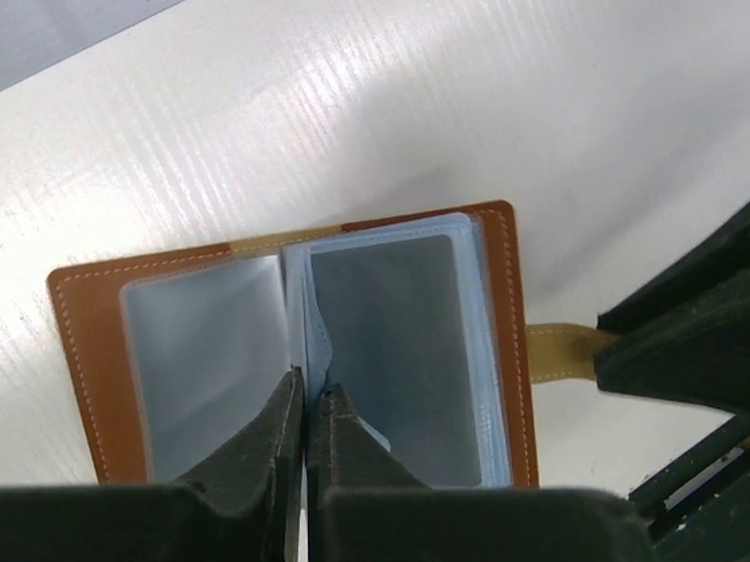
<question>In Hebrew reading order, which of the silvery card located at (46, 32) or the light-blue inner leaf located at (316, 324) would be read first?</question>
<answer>The light-blue inner leaf.</answer>
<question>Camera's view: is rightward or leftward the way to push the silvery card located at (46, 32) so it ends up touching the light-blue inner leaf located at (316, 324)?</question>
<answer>Rightward.</answer>
